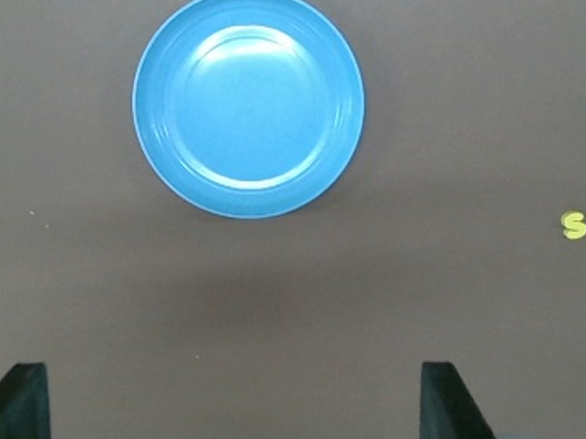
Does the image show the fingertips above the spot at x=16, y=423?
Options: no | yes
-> yes
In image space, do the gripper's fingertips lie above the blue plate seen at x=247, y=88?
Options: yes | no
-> no
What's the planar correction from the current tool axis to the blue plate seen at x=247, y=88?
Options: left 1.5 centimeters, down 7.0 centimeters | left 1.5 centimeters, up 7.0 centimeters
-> left 1.5 centimeters, up 7.0 centimeters
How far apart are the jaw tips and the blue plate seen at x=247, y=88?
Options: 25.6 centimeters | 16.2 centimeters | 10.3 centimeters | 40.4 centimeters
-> 40.4 centimeters
